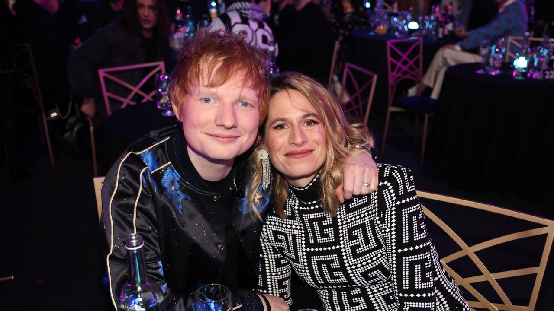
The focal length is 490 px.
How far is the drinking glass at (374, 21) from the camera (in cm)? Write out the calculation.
Endpoints: (374, 10), (373, 34)
Physical span ≈ 31.8 cm
Span in pixels = √((374 − 373)² + (34 − 10)²) = 24 px
Distance = focal length × physical span / span in pixels = 490 × 31.8 / 24 = 649.2 cm
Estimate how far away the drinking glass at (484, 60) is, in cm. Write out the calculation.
Endpoints: (486, 41), (482, 74)
Physical span ≈ 26.8 cm
Span in pixels = √((486 − 482)² + (74 − 41)²) = 33 px
Distance = focal length × physical span / span in pixels = 490 × 26.8 / 33 = 397.9 cm
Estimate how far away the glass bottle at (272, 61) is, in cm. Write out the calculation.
Endpoints: (276, 44), (269, 78)
Physical span ≈ 24.5 cm
Span in pixels = √((276 − 269)² + (78 − 44)²) = 35 px
Distance = focal length × physical span / span in pixels = 490 × 24.5 / 35 = 343.0 cm
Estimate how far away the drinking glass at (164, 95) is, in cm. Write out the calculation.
Endpoints: (162, 74), (166, 116)
Physical span ≈ 25.8 cm
Span in pixels = √((166 − 162)² + (116 − 74)²) = 42 px
Distance = focal length × physical span / span in pixels = 490 × 25.8 / 42 = 301.0 cm
